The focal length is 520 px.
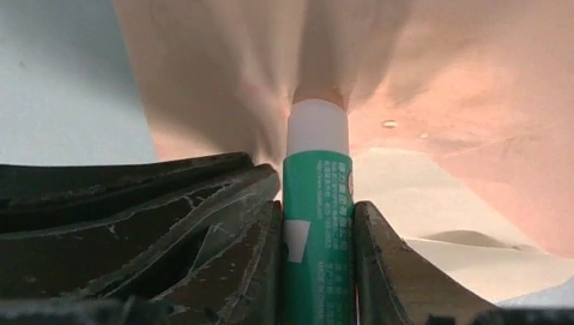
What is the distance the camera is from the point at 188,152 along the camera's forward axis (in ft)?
0.57

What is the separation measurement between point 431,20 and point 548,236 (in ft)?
0.34

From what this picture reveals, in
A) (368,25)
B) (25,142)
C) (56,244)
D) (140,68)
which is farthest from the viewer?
(25,142)

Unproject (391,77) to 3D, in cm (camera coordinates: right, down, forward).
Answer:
(2.8, -2.3, 13.8)

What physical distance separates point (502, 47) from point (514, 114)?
2.4 centimetres

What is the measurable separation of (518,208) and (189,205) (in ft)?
0.36

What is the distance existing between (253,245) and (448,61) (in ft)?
0.23

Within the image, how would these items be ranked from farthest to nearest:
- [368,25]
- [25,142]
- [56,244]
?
[25,142] > [368,25] > [56,244]

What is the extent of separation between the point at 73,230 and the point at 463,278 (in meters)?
0.16

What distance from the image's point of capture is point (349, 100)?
146 mm

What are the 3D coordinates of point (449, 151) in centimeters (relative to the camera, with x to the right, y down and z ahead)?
(5.0, -0.3, 15.6)

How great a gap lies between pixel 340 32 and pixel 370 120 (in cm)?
3.1

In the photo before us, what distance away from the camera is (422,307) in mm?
72

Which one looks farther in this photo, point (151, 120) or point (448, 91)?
point (151, 120)

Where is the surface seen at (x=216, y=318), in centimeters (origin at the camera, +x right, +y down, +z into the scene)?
(-0.9, 2.0, 6.8)

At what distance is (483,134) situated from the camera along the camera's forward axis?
14.9cm

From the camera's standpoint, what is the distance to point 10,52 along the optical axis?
15.2cm

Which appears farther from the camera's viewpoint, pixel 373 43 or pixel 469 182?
pixel 469 182

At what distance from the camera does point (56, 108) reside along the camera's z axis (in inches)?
6.60

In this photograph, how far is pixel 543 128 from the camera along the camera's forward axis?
144 millimetres

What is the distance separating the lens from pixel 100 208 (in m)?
0.12

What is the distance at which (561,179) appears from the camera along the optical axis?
159mm

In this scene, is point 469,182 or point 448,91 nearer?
point 448,91
